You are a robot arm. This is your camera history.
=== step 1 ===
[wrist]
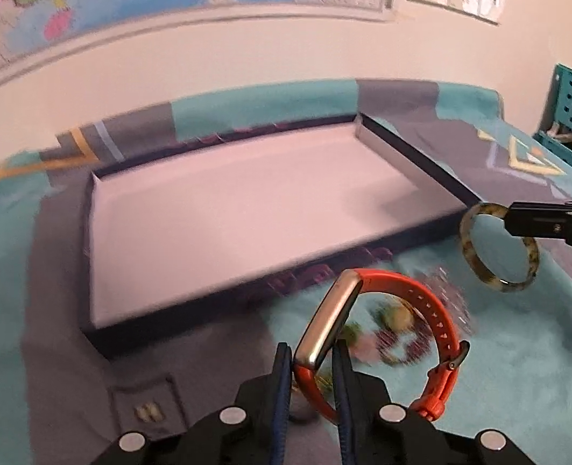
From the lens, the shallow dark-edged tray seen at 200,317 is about 17.7 cm away.
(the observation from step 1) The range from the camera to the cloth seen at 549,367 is 15.4 cm.
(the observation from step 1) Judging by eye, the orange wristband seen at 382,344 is 17.5 cm from the camera.
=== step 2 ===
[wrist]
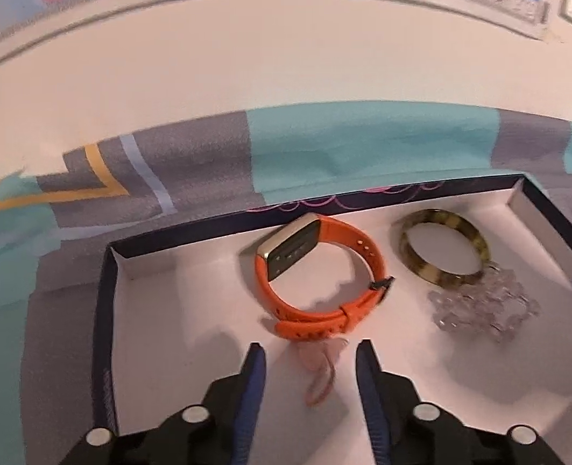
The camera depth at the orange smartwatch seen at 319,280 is 17.6 cm.
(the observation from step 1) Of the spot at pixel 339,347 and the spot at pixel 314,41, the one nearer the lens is the spot at pixel 339,347.
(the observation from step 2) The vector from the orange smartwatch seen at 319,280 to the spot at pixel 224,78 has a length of 15.7 cm.
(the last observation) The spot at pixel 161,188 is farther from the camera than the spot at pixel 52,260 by 5.2 cm.
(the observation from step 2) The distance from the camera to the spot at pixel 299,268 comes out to 18.2 cm.
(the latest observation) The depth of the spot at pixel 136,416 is 12.0 cm.
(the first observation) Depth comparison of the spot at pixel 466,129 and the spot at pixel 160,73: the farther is the spot at pixel 466,129.
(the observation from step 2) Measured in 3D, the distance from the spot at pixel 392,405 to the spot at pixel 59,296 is 19.3 cm.
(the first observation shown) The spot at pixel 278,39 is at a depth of 36.5 cm.
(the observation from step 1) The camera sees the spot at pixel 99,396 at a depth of 14.7 cm.
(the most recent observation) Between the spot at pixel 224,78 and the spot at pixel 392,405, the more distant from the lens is the spot at pixel 224,78.
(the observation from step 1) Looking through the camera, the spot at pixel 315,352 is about 10.5 cm away.
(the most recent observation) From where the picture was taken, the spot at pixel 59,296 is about 16.7 cm away.
